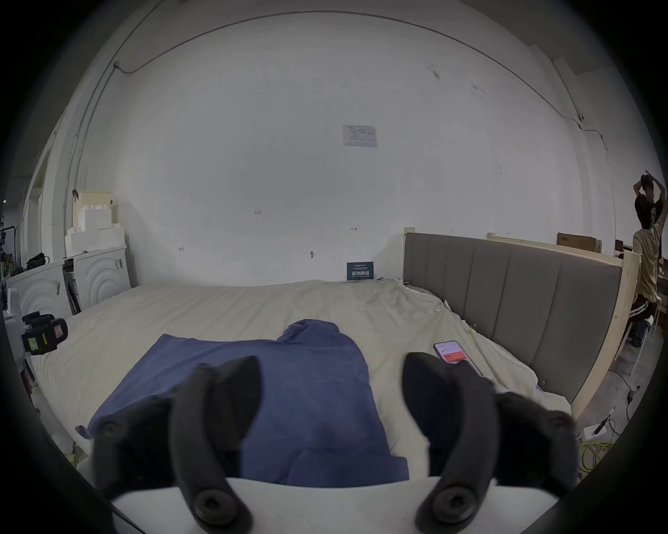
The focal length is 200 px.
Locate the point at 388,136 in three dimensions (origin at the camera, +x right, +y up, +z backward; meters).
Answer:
(0.368, 0.894, -1.122)

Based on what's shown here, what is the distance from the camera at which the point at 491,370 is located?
34.0cm

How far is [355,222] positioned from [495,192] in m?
1.298

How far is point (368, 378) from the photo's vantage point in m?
0.397

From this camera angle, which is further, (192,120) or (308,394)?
(192,120)

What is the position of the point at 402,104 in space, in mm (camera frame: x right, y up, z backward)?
(497, 1201, -1070)

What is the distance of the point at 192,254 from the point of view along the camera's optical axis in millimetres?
1173

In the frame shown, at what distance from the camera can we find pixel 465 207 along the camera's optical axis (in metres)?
1.250

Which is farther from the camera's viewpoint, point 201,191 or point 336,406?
point 201,191

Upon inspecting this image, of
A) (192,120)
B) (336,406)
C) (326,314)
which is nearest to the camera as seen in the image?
(336,406)

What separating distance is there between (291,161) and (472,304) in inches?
47.93

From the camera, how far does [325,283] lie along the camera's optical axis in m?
1.173

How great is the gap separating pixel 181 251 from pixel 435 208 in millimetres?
1854

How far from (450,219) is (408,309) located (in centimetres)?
92.8

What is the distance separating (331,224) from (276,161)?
0.545 metres

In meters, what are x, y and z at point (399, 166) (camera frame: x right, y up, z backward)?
(0.437, 0.681, -1.169)

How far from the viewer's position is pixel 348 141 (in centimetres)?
111.6

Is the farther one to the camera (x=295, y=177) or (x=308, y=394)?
(x=295, y=177)

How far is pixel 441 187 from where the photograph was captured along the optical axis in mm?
1213

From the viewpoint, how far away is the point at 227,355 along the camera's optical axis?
0.465m

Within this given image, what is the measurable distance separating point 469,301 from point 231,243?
1.315m

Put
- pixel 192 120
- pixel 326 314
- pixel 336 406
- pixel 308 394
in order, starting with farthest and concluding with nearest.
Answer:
pixel 192 120
pixel 326 314
pixel 308 394
pixel 336 406

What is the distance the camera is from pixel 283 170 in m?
1.124
